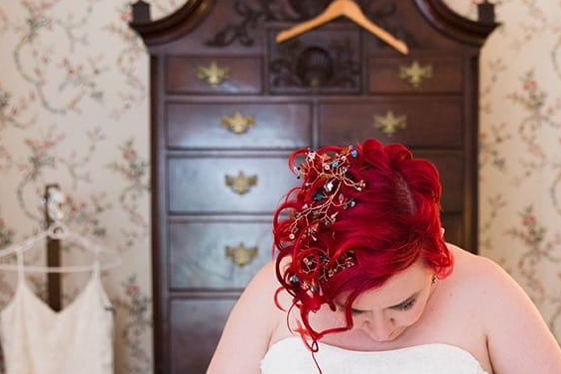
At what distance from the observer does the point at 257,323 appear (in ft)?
5.91

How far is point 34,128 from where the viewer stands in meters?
3.96

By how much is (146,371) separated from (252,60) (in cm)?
123

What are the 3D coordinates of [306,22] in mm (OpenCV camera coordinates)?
(84, -530, 3536)

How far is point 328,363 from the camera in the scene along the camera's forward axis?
1.76 metres

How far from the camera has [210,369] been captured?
1839 mm

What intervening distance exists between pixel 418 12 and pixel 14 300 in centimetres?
162

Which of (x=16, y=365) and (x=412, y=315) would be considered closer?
(x=412, y=315)

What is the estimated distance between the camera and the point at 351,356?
1760 millimetres

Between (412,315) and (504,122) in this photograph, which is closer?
(412,315)

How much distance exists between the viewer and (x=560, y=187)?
13.0ft

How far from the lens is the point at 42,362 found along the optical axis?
352 centimetres

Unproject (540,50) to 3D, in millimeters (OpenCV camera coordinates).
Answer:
(951, -498, 3971)

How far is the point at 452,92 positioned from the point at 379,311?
1958 mm

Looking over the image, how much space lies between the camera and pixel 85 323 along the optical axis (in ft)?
11.6

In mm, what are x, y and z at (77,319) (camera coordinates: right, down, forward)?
(-669, 439, 3549)

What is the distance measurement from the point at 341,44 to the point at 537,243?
1101 mm

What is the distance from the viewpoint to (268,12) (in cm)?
355

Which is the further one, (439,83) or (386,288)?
(439,83)

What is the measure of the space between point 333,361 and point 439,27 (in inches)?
78.1

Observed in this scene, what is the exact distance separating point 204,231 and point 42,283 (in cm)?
77
